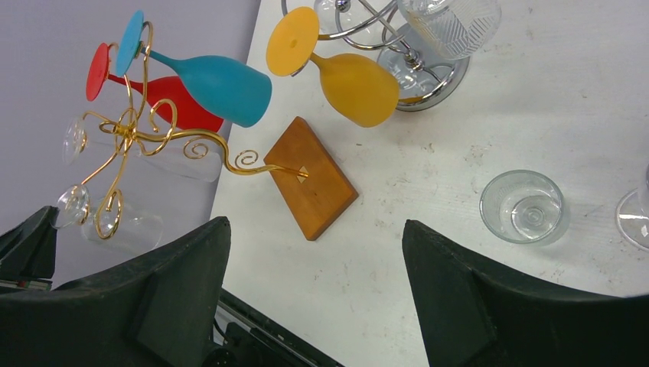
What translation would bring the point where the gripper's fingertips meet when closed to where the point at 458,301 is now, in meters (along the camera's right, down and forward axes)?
(0.040, 0.014, -0.058)

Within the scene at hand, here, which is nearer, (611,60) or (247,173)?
(611,60)

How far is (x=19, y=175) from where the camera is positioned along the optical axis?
1.841 ft

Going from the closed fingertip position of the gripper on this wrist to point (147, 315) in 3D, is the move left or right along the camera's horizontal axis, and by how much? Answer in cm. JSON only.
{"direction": "left", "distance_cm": 3.8}

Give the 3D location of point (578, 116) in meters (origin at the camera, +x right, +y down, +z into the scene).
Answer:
(0.293, -0.076, 0.374)

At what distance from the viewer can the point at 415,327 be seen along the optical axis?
0.449 m

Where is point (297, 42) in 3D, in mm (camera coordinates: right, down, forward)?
(-25, -144, 339)

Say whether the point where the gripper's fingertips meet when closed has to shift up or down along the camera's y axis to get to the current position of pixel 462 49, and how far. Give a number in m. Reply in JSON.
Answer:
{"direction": "up", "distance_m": 0.140}

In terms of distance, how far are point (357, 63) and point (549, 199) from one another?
24.6 cm

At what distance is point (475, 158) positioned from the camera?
1.439 ft

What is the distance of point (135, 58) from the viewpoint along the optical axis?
33.6 centimetres

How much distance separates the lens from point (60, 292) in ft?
0.210

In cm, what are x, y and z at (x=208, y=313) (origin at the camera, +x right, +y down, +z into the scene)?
(-4.1, 4.7, 12.0)

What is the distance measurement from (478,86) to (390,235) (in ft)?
0.795

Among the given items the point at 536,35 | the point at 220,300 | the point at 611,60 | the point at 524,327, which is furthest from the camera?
the point at 220,300

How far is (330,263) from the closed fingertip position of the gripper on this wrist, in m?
0.427

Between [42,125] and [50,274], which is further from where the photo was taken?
[42,125]

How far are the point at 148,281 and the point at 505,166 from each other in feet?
1.422

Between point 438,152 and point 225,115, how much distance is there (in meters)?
0.298

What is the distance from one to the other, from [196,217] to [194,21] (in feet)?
1.501

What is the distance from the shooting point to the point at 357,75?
394 millimetres

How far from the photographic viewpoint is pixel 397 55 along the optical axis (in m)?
0.526

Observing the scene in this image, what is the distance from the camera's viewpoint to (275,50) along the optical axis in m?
0.358

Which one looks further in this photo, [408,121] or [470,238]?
[408,121]

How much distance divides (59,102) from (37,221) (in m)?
0.324

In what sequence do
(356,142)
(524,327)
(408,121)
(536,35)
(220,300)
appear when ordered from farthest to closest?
(220,300)
(356,142)
(408,121)
(536,35)
(524,327)

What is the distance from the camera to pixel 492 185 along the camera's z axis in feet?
1.037
